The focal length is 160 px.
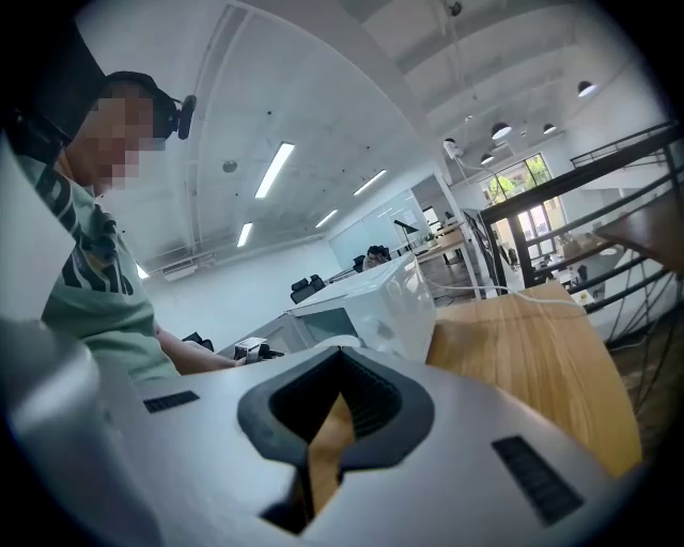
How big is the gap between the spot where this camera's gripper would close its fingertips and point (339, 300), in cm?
30.3

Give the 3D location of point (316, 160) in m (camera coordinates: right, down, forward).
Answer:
(-0.673, -2.730, 3.524)

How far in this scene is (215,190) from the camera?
2601 mm

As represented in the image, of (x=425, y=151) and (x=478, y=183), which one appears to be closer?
(x=425, y=151)

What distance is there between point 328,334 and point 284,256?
5.638 metres

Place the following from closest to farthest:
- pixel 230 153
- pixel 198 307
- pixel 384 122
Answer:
pixel 230 153 < pixel 384 122 < pixel 198 307

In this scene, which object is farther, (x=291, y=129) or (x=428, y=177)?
(x=428, y=177)

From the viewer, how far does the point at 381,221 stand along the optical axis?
529.6cm

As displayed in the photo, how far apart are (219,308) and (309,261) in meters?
3.594

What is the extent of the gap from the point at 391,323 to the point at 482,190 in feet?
23.941

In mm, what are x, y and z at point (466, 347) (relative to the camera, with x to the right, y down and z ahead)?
(309, 195, 326)

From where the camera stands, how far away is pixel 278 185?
372.0 cm

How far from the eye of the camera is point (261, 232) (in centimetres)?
512.8

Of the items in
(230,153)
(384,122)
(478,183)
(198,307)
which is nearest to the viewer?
(230,153)

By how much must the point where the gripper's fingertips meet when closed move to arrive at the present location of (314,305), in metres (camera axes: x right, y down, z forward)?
(-0.084, 0.055, 0.386)

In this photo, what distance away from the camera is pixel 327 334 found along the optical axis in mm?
679

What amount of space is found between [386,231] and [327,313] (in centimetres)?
502.9

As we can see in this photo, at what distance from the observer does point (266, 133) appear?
2.077 m

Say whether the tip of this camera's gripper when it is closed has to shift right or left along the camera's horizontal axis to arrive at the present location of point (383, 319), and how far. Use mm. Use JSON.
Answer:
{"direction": "right", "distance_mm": 83}

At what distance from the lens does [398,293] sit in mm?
335

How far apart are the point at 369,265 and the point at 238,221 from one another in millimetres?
4104

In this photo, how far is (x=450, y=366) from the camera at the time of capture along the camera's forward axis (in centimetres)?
30.4

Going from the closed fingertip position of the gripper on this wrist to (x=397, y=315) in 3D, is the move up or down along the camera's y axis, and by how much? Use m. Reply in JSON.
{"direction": "down", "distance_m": 0.037}

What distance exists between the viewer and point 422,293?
1.481 ft

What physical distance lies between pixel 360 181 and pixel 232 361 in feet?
19.750

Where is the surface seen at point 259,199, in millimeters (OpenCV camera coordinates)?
(-2276, -1918, 3831)
